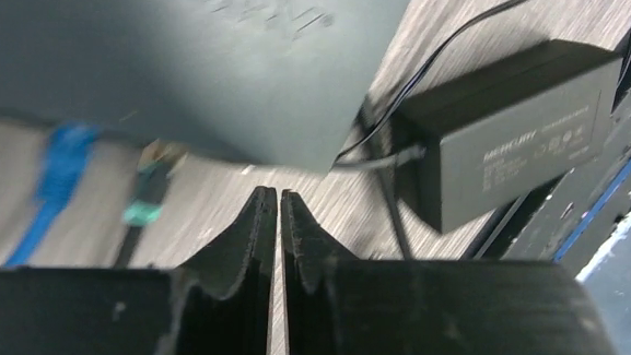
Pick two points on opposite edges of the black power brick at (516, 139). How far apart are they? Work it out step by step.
Real size ~ 6.3 cm
Edge pixels: (482, 69), (538, 184)
Size in pixels = sqrt((538 - 482)**2 + (184 - 69)**2) = 128 px
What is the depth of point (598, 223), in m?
0.321
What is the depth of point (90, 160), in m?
0.154
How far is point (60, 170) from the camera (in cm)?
13.3
